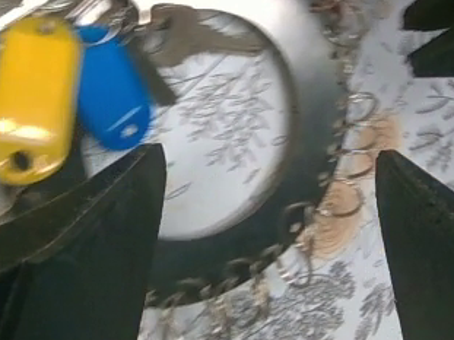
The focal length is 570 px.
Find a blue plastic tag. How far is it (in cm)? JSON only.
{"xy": [114, 102], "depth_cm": 18.7}
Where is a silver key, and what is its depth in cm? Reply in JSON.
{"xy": [189, 37], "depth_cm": 21.0}
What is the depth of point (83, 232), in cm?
8.9
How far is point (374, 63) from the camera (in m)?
0.269
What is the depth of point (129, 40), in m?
0.193
